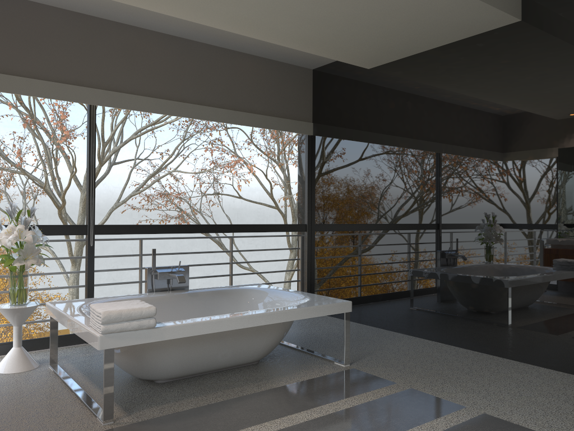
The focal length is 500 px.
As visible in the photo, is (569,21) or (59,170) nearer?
(569,21)

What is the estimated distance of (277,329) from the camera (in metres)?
3.79

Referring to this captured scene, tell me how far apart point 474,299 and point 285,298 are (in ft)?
5.45

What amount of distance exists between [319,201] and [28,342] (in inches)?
133

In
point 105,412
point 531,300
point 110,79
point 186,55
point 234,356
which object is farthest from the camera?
point 186,55

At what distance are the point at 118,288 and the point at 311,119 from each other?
10.3 feet

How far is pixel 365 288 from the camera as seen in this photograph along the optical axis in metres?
5.41

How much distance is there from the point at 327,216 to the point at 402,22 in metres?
2.47

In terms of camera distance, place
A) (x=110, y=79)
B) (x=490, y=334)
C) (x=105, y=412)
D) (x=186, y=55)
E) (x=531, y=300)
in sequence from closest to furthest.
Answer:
(x=105, y=412) → (x=531, y=300) → (x=490, y=334) → (x=110, y=79) → (x=186, y=55)

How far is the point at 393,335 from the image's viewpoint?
4914 mm

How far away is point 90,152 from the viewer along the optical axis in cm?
456

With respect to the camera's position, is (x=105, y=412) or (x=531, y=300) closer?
(x=105, y=412)

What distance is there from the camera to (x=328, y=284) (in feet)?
19.3

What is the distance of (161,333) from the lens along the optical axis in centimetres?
297

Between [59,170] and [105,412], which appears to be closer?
[105,412]

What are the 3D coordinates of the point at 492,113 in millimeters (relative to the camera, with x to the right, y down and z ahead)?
(1761, -829, 4260)

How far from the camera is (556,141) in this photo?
3.84 meters

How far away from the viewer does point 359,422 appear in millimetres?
2819

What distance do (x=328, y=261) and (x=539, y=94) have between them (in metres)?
2.90

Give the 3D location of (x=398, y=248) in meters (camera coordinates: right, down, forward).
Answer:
(1.14, 0.38, 5.05)

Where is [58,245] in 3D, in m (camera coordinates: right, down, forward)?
(-2.65, 0.41, 5.77)

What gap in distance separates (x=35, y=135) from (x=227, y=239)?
10.4 metres

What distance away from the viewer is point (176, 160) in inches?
268
